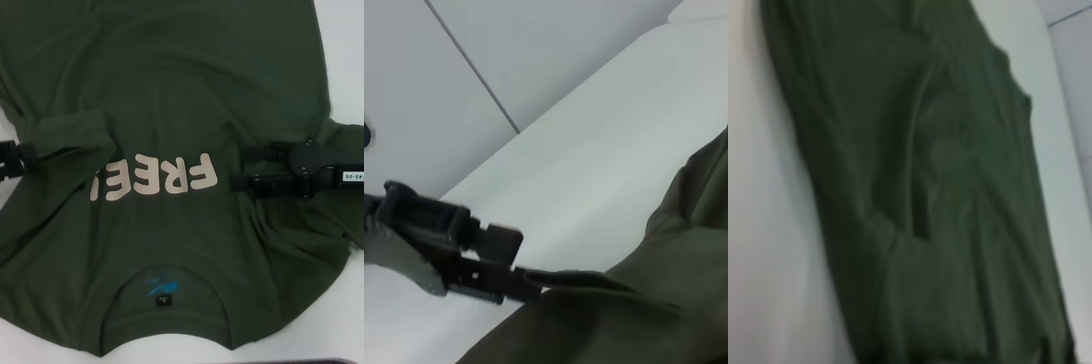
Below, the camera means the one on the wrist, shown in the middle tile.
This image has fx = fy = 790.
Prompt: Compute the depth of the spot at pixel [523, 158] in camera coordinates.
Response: 77.7 centimetres

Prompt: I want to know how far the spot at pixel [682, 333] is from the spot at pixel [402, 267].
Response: 16.5 centimetres

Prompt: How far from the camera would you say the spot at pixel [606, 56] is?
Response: 90.4 centimetres

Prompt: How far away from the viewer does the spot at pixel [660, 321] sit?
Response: 40.3 centimetres

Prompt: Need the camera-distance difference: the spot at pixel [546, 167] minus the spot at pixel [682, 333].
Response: 33.7 centimetres

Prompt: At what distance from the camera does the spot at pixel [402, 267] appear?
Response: 45.8 centimetres

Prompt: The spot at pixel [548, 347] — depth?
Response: 43.6 centimetres

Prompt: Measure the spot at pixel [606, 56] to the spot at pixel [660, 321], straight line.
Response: 54.4 centimetres

